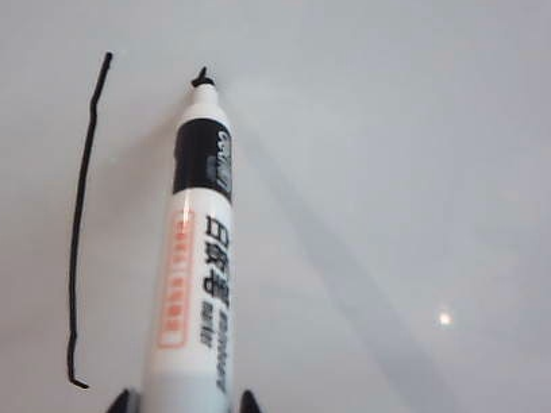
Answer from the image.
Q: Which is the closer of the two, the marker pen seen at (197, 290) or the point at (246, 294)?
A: marker pen seen at (197, 290)
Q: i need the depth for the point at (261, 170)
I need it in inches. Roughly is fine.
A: 7
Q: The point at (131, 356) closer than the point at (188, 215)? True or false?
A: False
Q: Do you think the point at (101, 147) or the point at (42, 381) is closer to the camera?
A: point at (101, 147)
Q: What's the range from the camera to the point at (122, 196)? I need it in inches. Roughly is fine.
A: 8
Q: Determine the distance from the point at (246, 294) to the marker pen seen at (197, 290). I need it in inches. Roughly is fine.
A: 4
